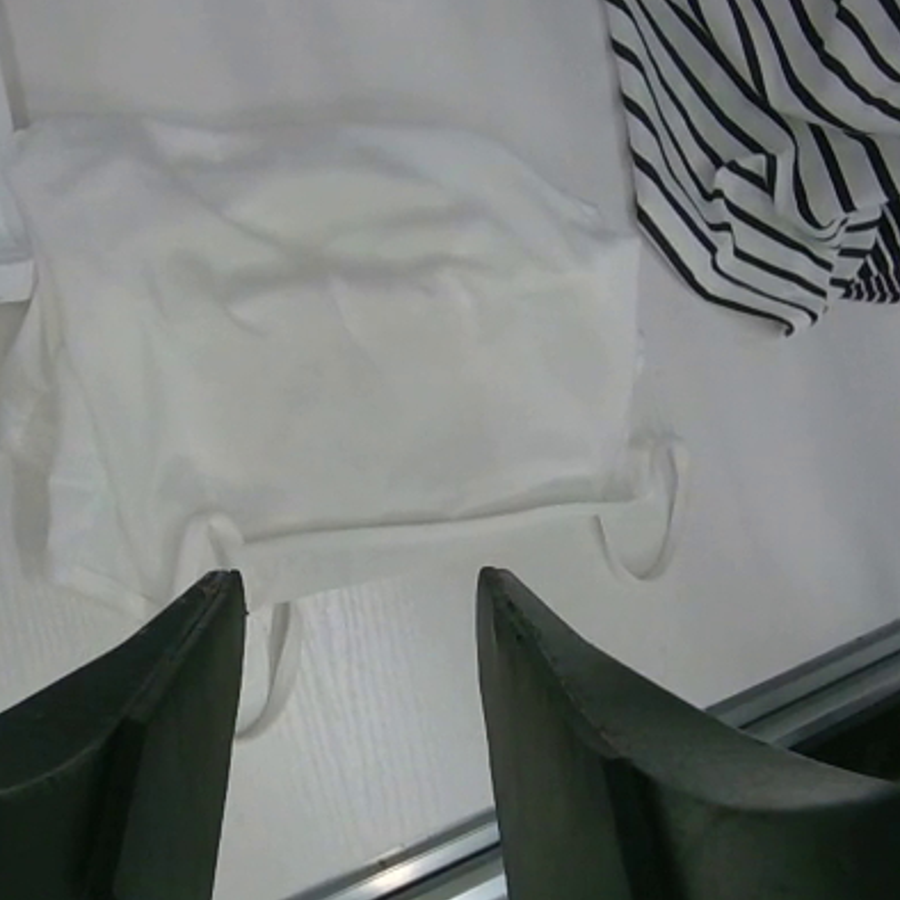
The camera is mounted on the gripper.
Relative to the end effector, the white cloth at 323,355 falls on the left.
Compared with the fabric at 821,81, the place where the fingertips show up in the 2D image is lower.
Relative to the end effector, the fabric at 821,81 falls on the right.
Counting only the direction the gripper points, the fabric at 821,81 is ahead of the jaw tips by 35 cm.
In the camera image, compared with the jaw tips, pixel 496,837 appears lower.
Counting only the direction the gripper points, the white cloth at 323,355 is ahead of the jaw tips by 19 cm.
